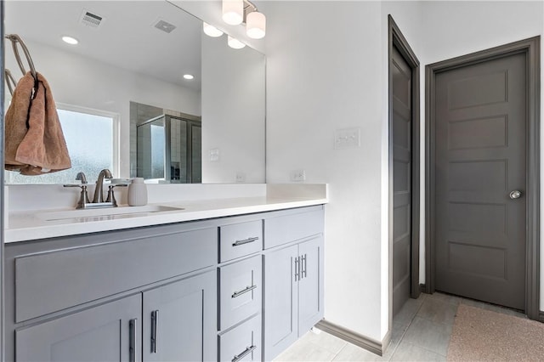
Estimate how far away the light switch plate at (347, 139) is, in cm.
170.2
